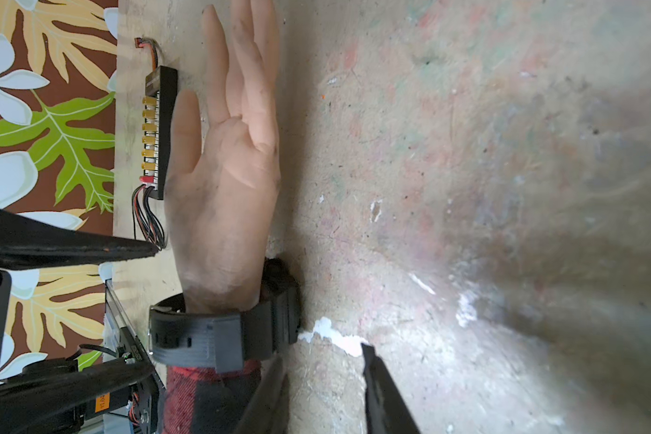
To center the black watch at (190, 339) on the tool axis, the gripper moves 0.065 m to the left and 0.038 m down.
